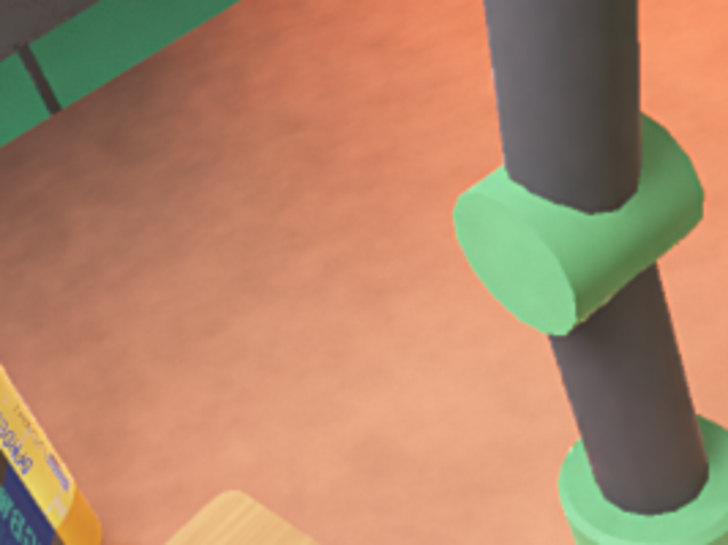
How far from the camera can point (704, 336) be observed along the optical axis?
65.8cm

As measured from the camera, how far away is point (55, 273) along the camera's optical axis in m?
0.990

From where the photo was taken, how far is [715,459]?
541mm

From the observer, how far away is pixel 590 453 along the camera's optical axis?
524mm

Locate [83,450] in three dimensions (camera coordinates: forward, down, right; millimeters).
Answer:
(763, 127, -203)

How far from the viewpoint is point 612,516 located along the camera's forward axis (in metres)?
0.533

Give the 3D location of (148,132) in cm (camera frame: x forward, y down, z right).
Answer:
(119.2, -16.2, -24.9)

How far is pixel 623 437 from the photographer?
49.8 centimetres

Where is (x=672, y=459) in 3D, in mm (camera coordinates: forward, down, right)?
(508, 83, 139)

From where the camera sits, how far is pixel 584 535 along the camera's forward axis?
1.757 feet

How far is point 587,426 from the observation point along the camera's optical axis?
0.509m

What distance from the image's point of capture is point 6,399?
61.2 cm
